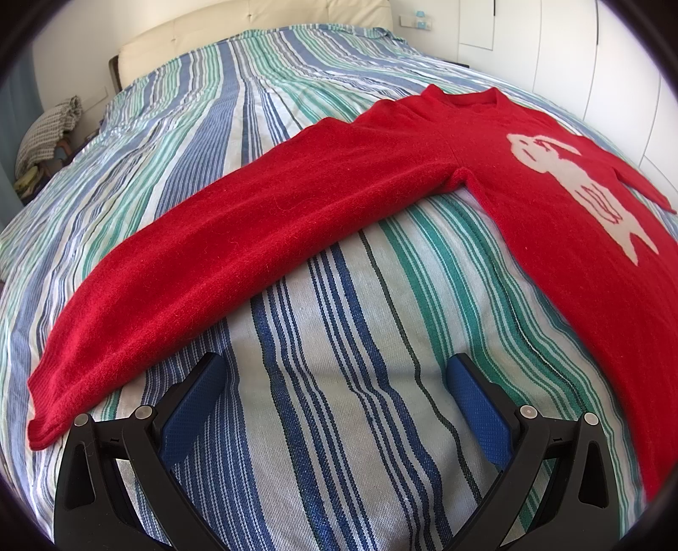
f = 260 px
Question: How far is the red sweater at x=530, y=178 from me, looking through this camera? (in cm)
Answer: 14.7

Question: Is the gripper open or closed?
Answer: The gripper is open, with its two fingers well apart.

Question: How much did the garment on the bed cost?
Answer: Can't tell from the photo.

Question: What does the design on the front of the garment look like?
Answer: It is a pale, animal-like figure.

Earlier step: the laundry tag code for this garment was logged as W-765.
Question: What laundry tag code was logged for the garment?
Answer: The logged laundry tag code was W-765.

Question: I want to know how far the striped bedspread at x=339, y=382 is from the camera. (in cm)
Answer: 8.4

